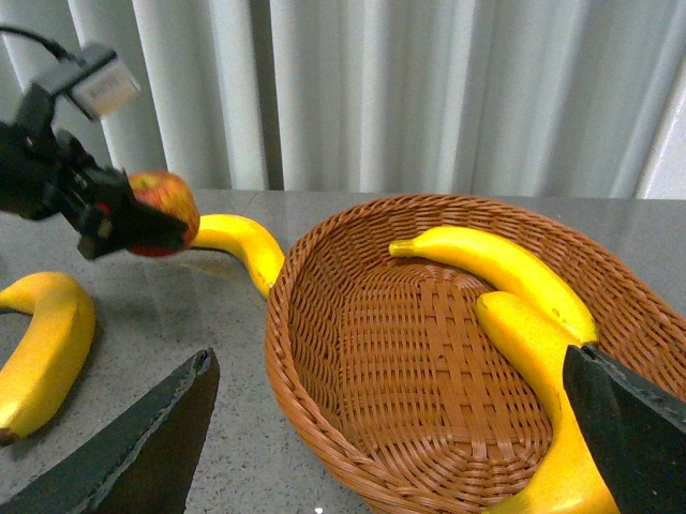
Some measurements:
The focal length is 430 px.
For the log: distance between the banana basket at (281,322) and point (158,341)? Use a full sentence.
The segment joining the banana basket at (281,322) and point (158,341) has a length of 13.9 centimetres.
Camera distance of point (158,341)? Use a full sentence.
Looking through the camera, point (158,341) is about 33.9 centimetres away.
Depth comparison between point (427,41) and the banana basket at (281,322): which is farther? Use a full sentence.
Of point (427,41) and the banana basket at (281,322), the one farther from the camera is point (427,41).
From the camera's point of view, which is nearer: point (35,285) or point (223,63)? Use a full sentence.
Between point (35,285) and point (223,63), the one closer to the camera is point (35,285).
Depth ordering question: point (581,76) in front of point (385,293) relative to the camera? Yes or no?
No.
